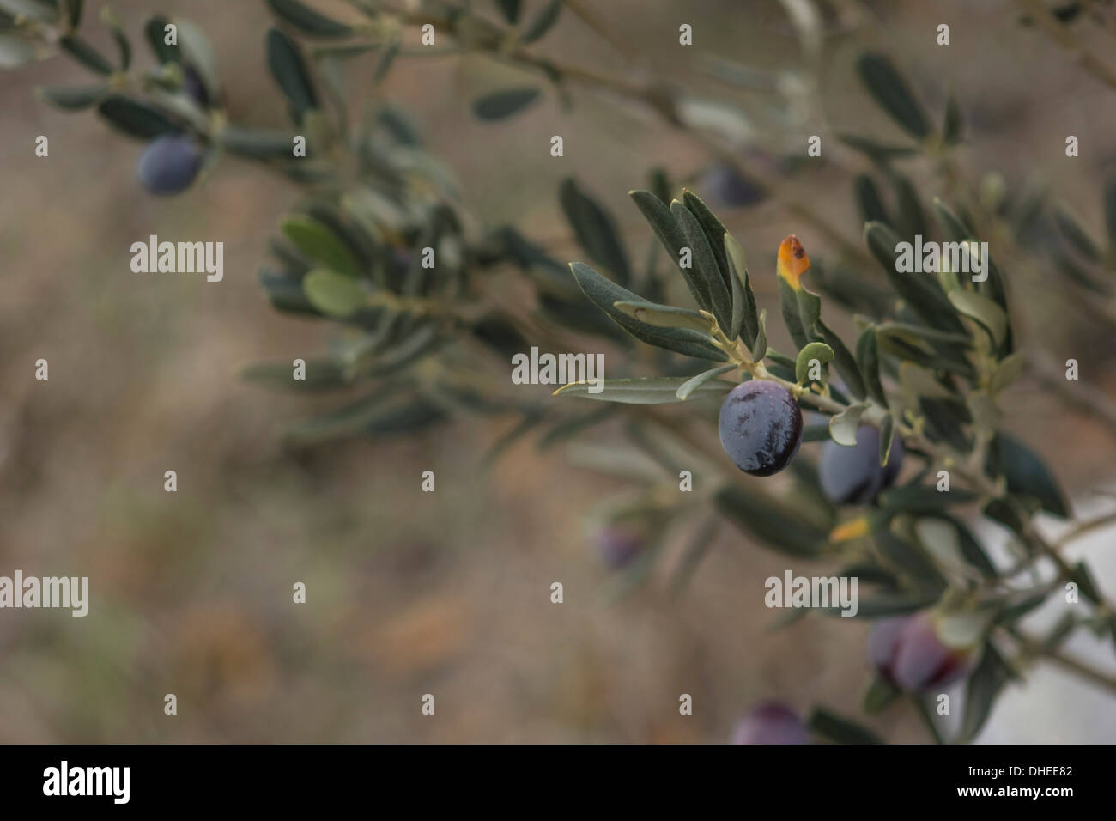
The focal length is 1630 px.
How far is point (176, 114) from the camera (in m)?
0.584
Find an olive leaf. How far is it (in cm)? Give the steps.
Position in the image: (640, 390)
Edges: (556, 392), (730, 386)
Span in pixels = √((730 − 556)² + (392 − 386)²) = 174 px
True span ≈ 4.6 cm
Depth = focal length × true span / span in pixels = 1630 × 4.6 / 174 = 43.1 cm
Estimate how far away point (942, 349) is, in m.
0.500
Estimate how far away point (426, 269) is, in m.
0.599
